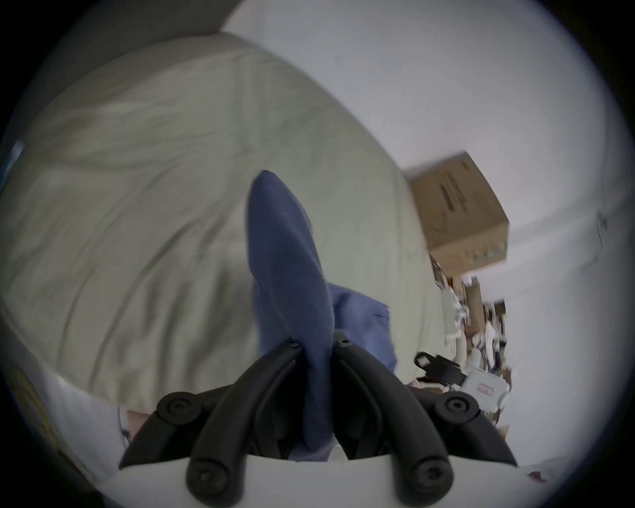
* **sensor-to-point at (367, 250) distance:** 19 inches
* **nearer to lens (the point at (178, 176) / the point at (328, 205)):** the point at (178, 176)
* **the point at (373, 133) depth estimate:** 36 inches
